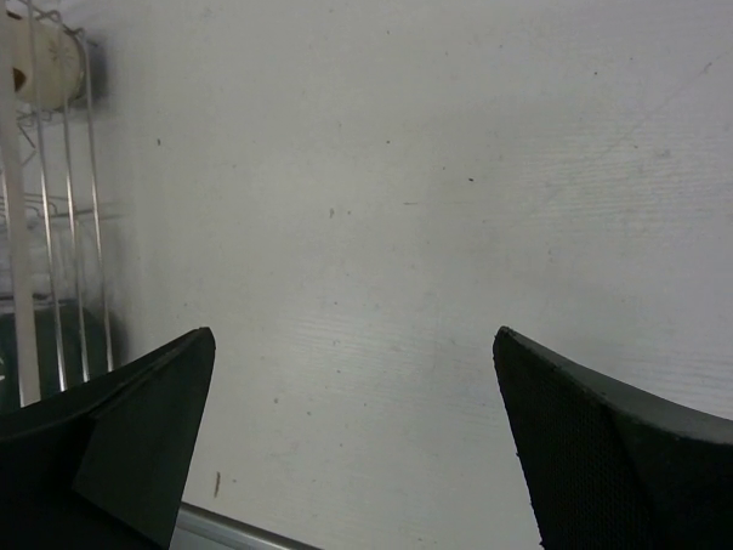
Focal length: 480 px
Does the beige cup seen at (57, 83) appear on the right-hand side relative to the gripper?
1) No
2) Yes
1
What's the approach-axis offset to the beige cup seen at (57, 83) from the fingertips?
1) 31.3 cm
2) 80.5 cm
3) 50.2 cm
1
